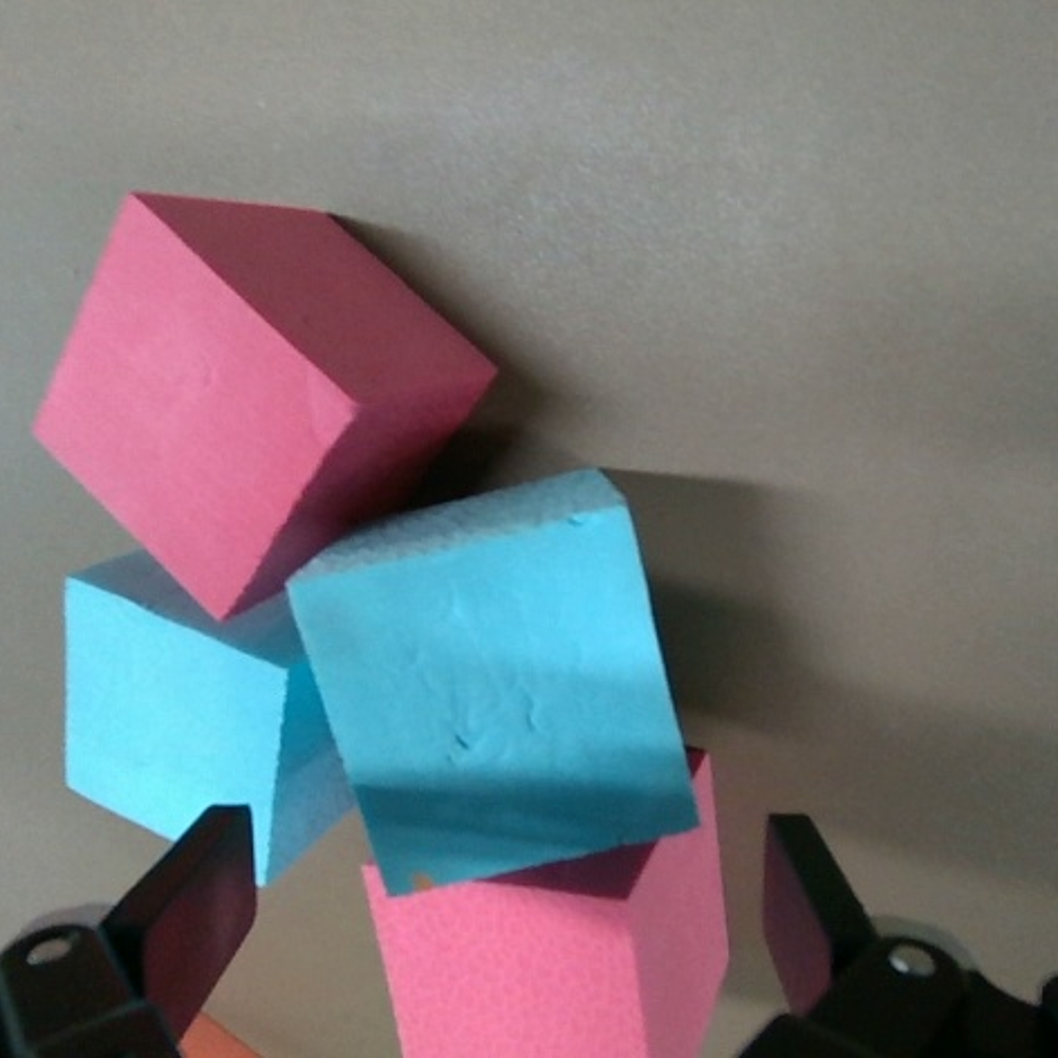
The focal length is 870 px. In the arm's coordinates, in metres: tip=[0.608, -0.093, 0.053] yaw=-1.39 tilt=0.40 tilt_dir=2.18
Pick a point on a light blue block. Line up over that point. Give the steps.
Light blue block: pixel (480, 642)
Going straight down, the gripper lands at: (510, 858)
Error right in the picture ≈ -0.001 m
Error up in the picture ≈ 0.046 m
Picture right, in the arm's axes = (cos(yaw), sin(yaw)) = (cos(-1.39), sin(-1.39)) = (0.180, -0.984)
Picture up, in the arm's axes = (-sin(yaw), cos(yaw)) = (0.984, 0.180)
Move = error right × picture right + error up × picture up = -0.001 × (0.180, -0.984) + 0.046 × (0.984, 0.180) = (0.045, 0.009) m
New position = tip + move = (0.608, -0.093) + (0.045, 0.009) = (0.653, -0.084) m
Distance to move = √(0.045² + 0.009²) = 0.046 m
Lined up before the move (within 0.02 m)? 0.046 ≥ 0.02, so no
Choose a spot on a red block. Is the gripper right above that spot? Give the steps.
Red block: pixel (256, 391)
Going straight down, the gripper lands at: (510, 858)
Error right in the picture ≈ -0.046 m
Error up in the picture ≈ 0.088 m
Picture right, in the arm's axes = (cos(yaw), sin(yaw)) = (cos(-1.39), sin(-1.39)) = (0.180, -0.984)
Picture up, in the arm's axes = (-sin(yaw), cos(yaw)) = (0.984, 0.180)
Move = error right × picture right + error up × picture up = -0.046 × (0.180, -0.984) + 0.088 × (0.984, 0.180) = (0.078, 0.061) m
New position = tip + move = (0.608, -0.093) + (0.078, 0.061) = (0.686, -0.032) m
Distance to move = √(0.078² + 0.061²) = 0.099 m
Lined up (within 0.02 m)? 0.099 ≥ 0.02, so no
